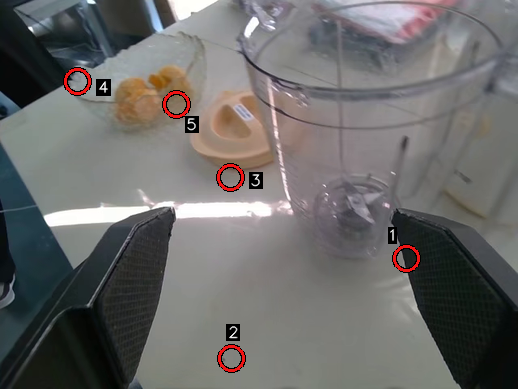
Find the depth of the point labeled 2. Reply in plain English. 24 cm from the camera.
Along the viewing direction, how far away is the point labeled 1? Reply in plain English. 9 cm from the camera.
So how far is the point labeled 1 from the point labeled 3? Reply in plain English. ~28 cm
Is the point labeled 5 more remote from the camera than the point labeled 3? yes
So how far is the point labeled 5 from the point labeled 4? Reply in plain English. Just about 15 cm.
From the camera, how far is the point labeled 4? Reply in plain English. It's about 45 cm away.
